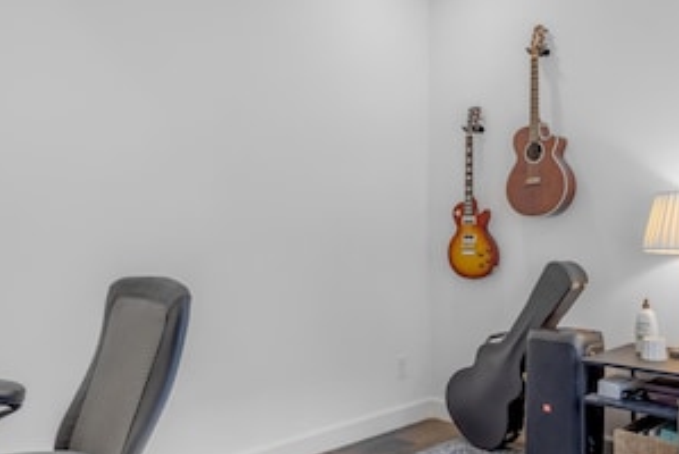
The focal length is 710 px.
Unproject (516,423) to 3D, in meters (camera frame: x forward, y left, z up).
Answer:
(3.27, -0.84, -0.92)

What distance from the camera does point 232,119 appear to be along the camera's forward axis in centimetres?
314

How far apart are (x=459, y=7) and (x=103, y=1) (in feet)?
6.14

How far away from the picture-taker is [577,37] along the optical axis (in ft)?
10.8

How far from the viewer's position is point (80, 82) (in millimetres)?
2710

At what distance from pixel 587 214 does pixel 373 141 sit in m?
1.14

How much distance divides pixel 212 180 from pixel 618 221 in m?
1.80

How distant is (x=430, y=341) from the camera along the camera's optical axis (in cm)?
396

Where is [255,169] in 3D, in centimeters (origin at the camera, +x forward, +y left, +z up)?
(322, 36, 26)

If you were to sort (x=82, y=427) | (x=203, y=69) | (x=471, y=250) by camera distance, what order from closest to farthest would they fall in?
(x=82, y=427)
(x=203, y=69)
(x=471, y=250)

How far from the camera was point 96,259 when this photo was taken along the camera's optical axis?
2.75 meters

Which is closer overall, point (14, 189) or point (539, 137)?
point (14, 189)

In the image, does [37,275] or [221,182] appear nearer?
[37,275]

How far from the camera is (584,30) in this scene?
3255 mm

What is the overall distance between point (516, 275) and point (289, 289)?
1150 millimetres

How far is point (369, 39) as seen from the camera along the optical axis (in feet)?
12.0

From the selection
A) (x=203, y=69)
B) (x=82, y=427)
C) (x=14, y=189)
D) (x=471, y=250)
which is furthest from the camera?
(x=471, y=250)

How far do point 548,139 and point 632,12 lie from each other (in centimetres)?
67

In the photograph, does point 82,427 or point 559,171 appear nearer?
point 82,427

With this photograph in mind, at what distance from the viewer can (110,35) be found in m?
2.78

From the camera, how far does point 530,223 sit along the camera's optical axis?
3.49 m

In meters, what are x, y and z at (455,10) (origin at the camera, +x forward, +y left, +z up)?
(3.82, -0.64, 1.17)

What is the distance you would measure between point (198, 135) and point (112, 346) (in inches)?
58.8
